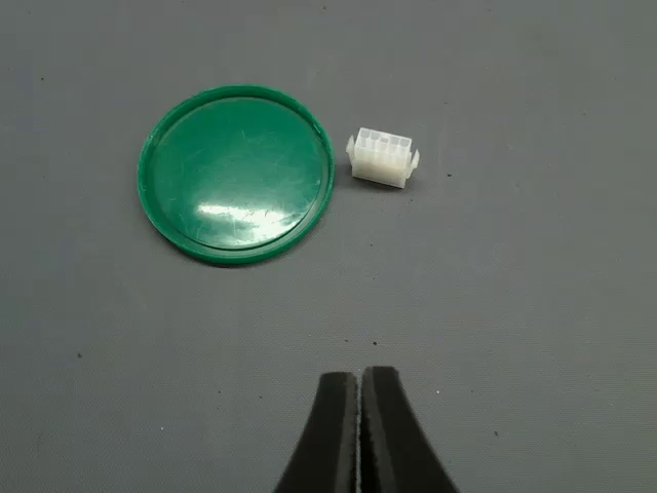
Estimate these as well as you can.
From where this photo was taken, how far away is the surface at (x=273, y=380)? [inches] roughly 9.5 inches
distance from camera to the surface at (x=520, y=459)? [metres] roughly 0.226 metres
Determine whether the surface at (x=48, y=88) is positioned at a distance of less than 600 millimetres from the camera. yes
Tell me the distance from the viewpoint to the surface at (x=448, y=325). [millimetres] roughly 246 millimetres
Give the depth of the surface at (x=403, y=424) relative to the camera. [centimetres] roughly 14.4 centimetres
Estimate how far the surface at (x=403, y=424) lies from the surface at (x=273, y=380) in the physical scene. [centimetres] roughly 10.6 centimetres
